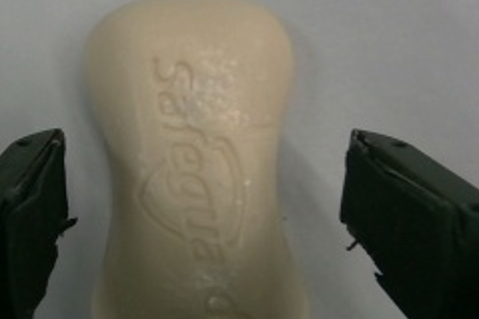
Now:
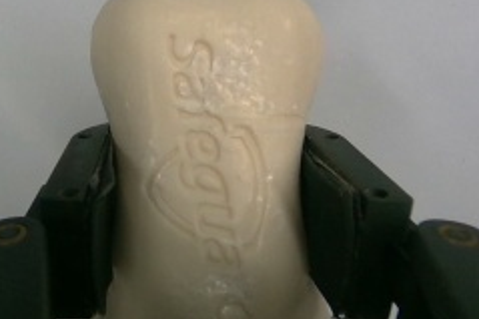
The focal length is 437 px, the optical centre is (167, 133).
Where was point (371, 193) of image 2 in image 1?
on the gripper
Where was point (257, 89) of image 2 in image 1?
moved
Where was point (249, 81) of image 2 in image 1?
moved
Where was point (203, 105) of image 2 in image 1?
moved
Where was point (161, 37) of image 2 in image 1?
moved
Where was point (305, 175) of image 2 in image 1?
on the gripper
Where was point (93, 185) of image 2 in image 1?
on the gripper
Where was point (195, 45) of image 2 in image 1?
moved
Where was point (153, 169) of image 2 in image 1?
moved
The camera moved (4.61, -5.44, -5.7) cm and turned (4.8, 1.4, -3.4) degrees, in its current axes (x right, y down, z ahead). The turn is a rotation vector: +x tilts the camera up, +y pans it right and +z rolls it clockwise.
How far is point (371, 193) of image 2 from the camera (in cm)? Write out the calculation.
Same point in image 1: it moves with the camera, so can't triangulate
Depth ≈ 6.6 cm
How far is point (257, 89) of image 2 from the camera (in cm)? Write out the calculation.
Same point in image 1: it moved, so can't triangulate
Depth ≈ 7.3 cm
